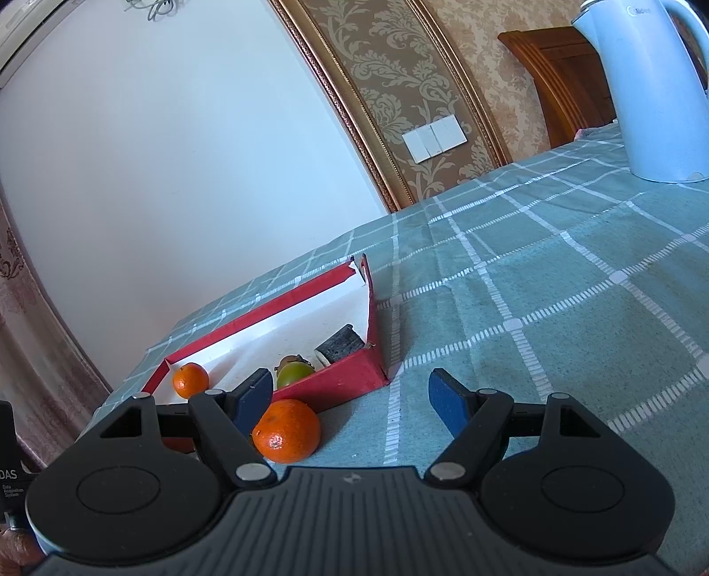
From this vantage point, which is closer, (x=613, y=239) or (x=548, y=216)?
(x=613, y=239)

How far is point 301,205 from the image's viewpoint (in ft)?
3.02

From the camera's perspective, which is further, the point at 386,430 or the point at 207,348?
the point at 207,348

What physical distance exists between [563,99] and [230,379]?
43.46 inches

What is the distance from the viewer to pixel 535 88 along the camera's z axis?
83.1 cm

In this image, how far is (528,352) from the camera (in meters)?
0.18

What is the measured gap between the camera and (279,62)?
0.78 m

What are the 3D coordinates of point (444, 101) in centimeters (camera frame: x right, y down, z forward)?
(25.7, -54.1, 78.6)

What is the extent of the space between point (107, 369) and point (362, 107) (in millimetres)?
1251

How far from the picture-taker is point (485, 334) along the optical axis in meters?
0.21

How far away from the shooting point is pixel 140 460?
0.05 m

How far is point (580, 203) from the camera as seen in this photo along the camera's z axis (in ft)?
0.98

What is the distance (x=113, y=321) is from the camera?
0.94 meters

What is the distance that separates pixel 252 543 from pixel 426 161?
0.92m

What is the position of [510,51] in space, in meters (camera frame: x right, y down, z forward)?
(0.527, -0.815, 0.785)

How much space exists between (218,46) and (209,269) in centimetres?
70.5

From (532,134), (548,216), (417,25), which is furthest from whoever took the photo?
(532,134)

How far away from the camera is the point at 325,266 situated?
0.55 metres

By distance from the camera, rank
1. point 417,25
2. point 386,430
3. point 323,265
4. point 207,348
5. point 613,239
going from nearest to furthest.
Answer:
point 386,430 < point 613,239 < point 207,348 < point 323,265 < point 417,25

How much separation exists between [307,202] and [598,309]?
848mm

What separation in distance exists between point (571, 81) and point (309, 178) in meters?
0.92

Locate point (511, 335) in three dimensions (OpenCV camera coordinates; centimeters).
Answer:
(10.3, 2.6, 19.7)

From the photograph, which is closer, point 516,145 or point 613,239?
point 613,239
